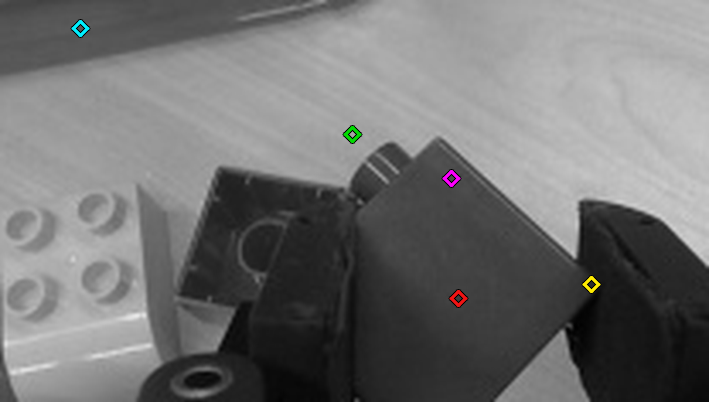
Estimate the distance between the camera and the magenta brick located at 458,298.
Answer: 9.3 centimetres
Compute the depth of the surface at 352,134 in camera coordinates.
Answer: 19.2 centimetres
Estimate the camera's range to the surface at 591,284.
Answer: 9.2 centimetres
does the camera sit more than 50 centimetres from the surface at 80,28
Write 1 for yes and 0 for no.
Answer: 0
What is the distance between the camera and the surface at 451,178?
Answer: 9.8 centimetres
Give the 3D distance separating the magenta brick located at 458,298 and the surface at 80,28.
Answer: 16.1 centimetres
